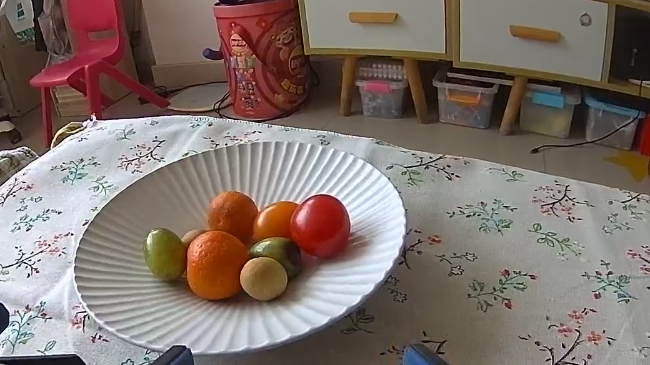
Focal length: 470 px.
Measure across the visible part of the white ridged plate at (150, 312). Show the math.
Physical size ≈ 20.2 cm
Edges: (78, 291), (402, 206)
Size in the image = √((402 − 78)² + (291 − 206)²) = 335 px
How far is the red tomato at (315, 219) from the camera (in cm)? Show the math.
Physical size ≈ 3.8 cm
Edges: (300, 204), (344, 248)
Size in the image = √((344 − 300)² + (248 − 204)²) = 62 px
Depth = focal length × physical size / size in the image = 470 × 3.8 / 62 = 28.8 cm
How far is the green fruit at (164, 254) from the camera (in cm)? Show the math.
Physical size ≈ 3.2 cm
Edges: (164, 228), (164, 279)
Size in the image = 279 − 228 = 51 px
Depth = focal length × physical size / size in the image = 470 × 3.2 / 51 = 29.5 cm
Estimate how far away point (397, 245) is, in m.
0.252
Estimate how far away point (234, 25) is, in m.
1.187
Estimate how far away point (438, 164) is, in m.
0.395
